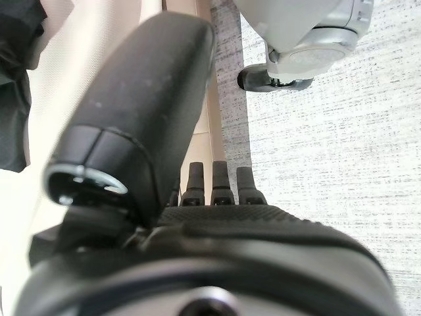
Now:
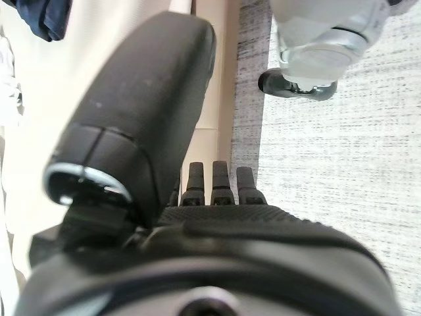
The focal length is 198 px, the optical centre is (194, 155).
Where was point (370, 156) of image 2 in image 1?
[356, 135]
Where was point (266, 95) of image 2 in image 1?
[247, 93]
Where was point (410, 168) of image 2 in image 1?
[395, 140]
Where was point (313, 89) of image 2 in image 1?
[293, 81]
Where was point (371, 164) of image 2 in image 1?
[359, 143]
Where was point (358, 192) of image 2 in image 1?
[351, 171]
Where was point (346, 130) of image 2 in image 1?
[330, 114]
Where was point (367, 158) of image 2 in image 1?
[354, 138]
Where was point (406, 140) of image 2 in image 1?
[386, 115]
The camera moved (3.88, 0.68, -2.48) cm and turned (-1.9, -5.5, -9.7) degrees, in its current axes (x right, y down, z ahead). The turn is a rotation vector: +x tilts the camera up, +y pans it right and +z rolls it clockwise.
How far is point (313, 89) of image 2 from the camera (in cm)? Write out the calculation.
Match in image 1: (293, 81)
Lens distortion: small
Corrected for the turn = (293, 81) rotated by (1.9, 5.5, 9.7) degrees = (332, 90)
Disparity in x = 332 - 313 = 19 px
Pixels from centre = 332 - 194 = 138 px
Depth = (focal length × move right - pixels from centre × move ahead) / disparity = (198 × 3.88 - 138 × (-2.48)) / 19 = (768.24 - (-342.24)) / 19 = 1110.48 / 19 = 58.4 cm
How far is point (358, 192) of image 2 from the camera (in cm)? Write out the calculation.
Match in image 1: (351, 171)
Lens distortion: small
Corrected for the turn = (351, 171) rotated by (1.9, 5.5, 9.7) degrees = (379, 196)
Disparity in x = 379 - 358 = 21 px
Pixels from centre = 379 - 194 = 185 px
Depth = (focal length × move right - pixels from centre × move ahead) / disparity = (198 × 3.88 - 185 × (-2.48)) / 21 = (768.24 - (-458.8)) / 21 = 1227.04 / 21 = 58.4 cm
